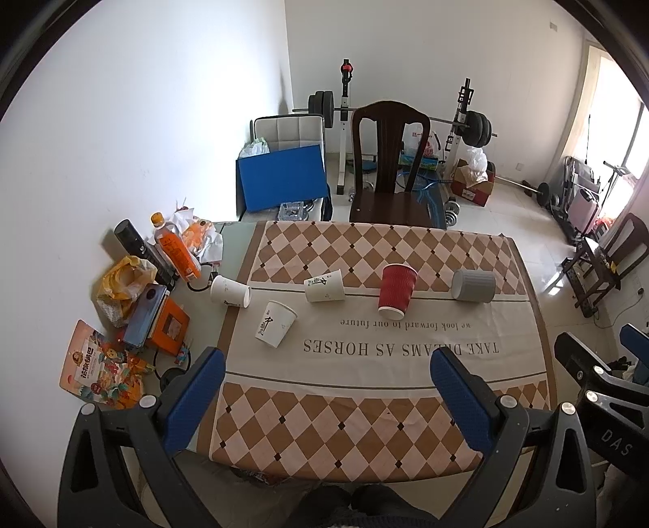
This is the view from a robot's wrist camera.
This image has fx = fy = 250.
Q1. The spot at pixel (220, 313) vs the spot at pixel (422, 75), which is nearer the lens?
A1. The spot at pixel (220, 313).

Q2. Please report the distance between the lens and the spot at pixel (142, 341).
A2. Approx. 41.4 cm.

Q3. Work out which of the spot at pixel (347, 148) and the spot at pixel (316, 261) is closer to the camera.
A3. The spot at pixel (316, 261).

Q4. What depth would a depth sensor at the camera report for the spot at pixel (414, 219)?
A4. Approx. 129.1 cm.

Q5. is the camera less than 80 cm away from the spot at pixel (456, 427)
A5. Yes.

Q6. Could you tell me how far apart the spot at pixel (414, 219) and the spot at pixel (142, 341) really are?
A6. Approx. 132.4 cm.

